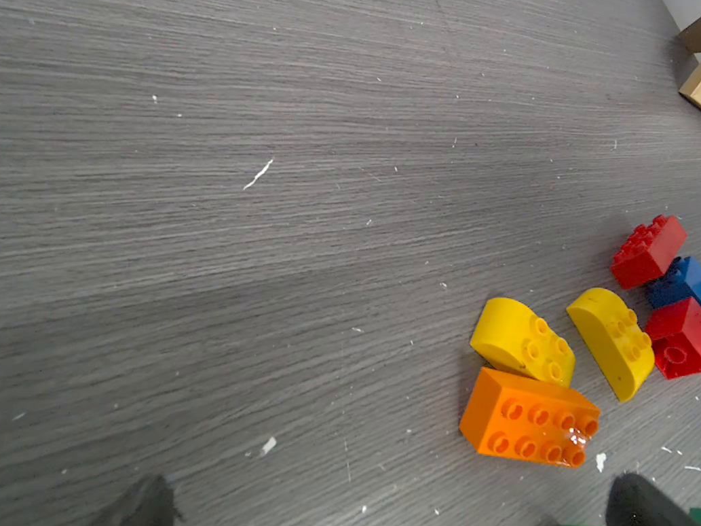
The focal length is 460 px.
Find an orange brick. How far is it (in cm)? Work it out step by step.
Location: (531, 421)
Edges: (468, 406), (592, 436)
Size in the image = √((592 - 468)² + (436 - 406)²) = 128 px
Physical size ≈ 6.4 cm
Depth = focal length · physical size / size in the image = 460 · 6.4 / 128 = 23.0 cm
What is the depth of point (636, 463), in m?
0.273
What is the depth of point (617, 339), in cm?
28.1
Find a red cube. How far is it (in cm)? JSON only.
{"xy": [680, 327], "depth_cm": 30.0}
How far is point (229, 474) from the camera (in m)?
0.168
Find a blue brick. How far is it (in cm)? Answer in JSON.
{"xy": [685, 283], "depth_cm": 32.3}
